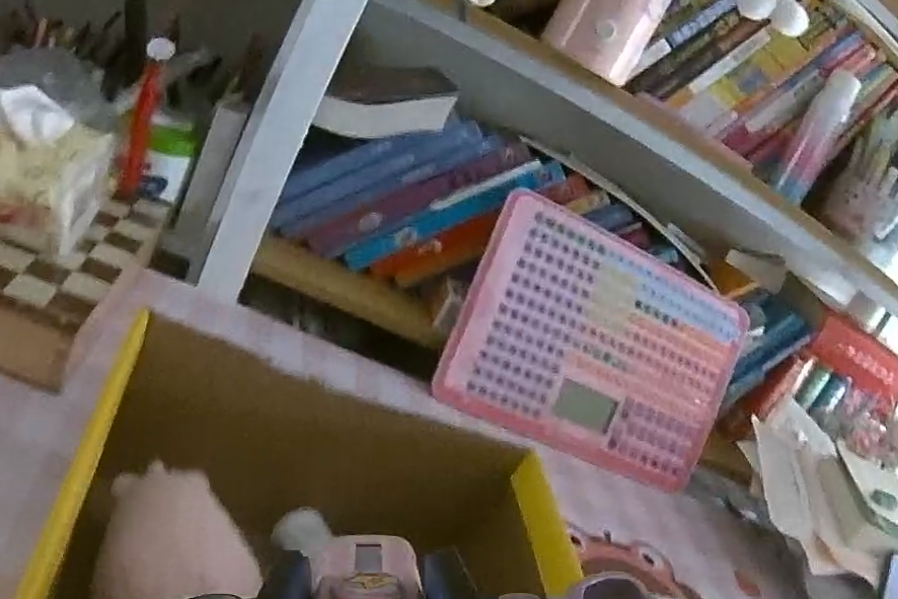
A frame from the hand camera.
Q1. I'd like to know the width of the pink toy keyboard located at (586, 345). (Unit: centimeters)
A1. 22.3 centimeters.

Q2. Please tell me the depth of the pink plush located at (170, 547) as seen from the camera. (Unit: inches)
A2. 12.5 inches.

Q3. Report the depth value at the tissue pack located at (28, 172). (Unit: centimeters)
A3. 47.3 centimeters.

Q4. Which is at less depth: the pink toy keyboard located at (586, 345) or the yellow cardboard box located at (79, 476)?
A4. The yellow cardboard box.

